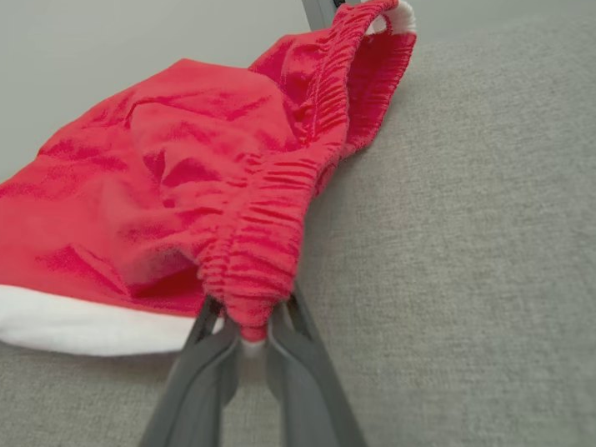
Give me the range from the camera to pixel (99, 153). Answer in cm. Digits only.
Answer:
22.7
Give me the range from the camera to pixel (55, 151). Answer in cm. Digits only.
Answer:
24.6
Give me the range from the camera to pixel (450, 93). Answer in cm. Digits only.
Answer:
21.9
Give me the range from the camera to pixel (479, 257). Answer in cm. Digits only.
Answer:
14.0
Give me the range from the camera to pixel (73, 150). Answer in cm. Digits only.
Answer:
23.9
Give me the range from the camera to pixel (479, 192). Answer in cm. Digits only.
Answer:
16.0
